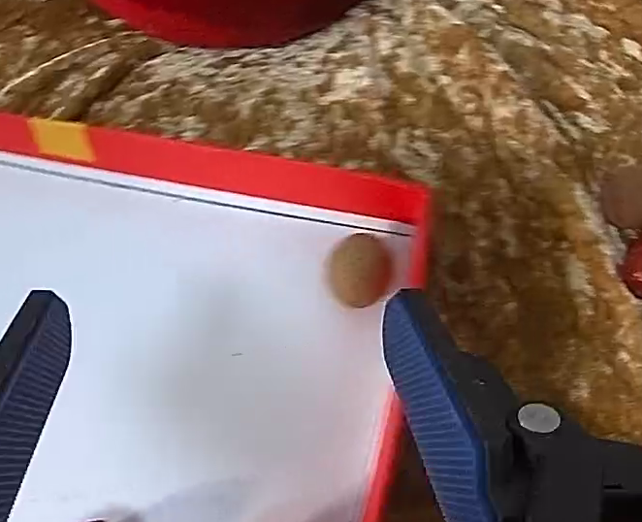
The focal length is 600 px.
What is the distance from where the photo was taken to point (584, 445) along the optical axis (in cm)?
7.8

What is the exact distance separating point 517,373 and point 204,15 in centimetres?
18.3

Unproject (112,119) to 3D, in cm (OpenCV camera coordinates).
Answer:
(-8.8, -5.9, 23.7)

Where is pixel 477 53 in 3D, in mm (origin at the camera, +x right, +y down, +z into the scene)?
(65, -80, 225)

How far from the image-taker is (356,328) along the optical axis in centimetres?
19.2

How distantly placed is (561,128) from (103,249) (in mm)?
179

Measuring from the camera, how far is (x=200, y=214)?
0.697ft

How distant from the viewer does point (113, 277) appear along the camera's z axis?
0.659ft

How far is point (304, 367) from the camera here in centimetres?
18.6

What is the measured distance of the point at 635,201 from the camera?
7.71 inches

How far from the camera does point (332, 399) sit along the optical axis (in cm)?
18.2

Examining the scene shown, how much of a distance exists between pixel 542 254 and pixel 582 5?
130mm

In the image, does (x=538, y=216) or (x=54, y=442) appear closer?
(x=54, y=442)

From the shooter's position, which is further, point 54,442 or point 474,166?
point 474,166

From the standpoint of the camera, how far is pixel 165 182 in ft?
0.706

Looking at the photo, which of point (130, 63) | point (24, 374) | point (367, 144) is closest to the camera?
point (24, 374)

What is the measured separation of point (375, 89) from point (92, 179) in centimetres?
11.8

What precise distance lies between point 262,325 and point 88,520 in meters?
0.084

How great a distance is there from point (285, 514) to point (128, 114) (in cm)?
17.0

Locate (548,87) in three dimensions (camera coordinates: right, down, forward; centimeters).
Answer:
(9.7, -6.7, 23.0)

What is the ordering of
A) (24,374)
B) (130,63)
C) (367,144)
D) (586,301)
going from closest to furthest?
1. (24,374)
2. (586,301)
3. (367,144)
4. (130,63)

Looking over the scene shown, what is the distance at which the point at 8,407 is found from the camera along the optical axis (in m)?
0.081

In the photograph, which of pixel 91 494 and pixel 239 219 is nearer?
pixel 91 494
